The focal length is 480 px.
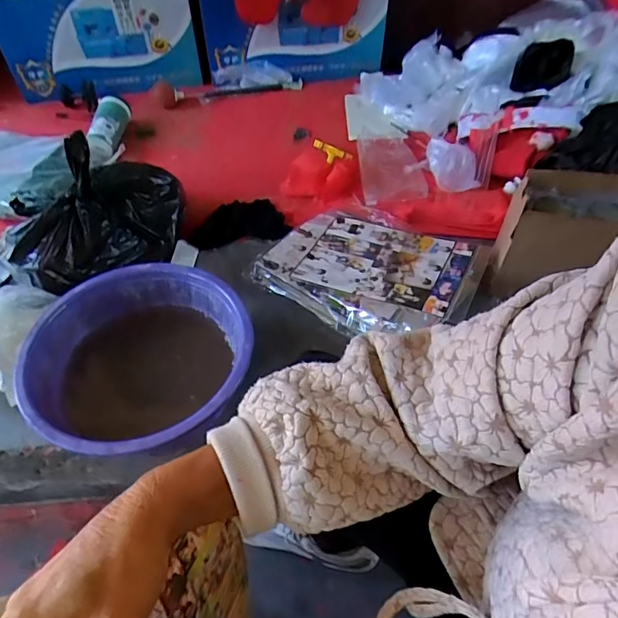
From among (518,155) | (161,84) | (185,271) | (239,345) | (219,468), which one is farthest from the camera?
(161,84)

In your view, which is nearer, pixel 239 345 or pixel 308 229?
pixel 239 345

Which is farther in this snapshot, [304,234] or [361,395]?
[304,234]

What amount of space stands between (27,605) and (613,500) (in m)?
0.260

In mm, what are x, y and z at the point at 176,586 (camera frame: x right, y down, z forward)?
(-81, 170, 296)

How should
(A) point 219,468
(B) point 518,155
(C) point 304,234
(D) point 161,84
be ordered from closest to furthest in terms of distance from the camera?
1. (A) point 219,468
2. (C) point 304,234
3. (B) point 518,155
4. (D) point 161,84

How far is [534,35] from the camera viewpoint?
4.376 feet

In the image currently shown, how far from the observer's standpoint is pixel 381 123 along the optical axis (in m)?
1.117

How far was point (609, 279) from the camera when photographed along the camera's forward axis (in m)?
0.212

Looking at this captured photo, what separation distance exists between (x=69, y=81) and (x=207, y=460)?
1.209 m

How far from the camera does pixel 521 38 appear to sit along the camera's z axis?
1.309 metres

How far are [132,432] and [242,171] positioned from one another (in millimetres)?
649

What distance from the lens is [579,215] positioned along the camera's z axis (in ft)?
2.387

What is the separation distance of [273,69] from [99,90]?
45.2cm

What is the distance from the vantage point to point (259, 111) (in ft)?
3.819

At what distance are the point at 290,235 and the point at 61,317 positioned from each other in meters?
0.394

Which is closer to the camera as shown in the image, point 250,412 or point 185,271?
point 250,412

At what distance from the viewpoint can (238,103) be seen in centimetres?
119.8

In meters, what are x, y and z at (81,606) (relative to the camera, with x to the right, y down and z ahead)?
(-0.107, 0.140, 0.227)

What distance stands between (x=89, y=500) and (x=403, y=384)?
647 mm

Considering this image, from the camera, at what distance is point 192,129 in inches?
43.87

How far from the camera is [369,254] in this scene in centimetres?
79.2

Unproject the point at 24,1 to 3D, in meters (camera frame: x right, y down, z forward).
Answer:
(-0.622, -0.673, 1.055)
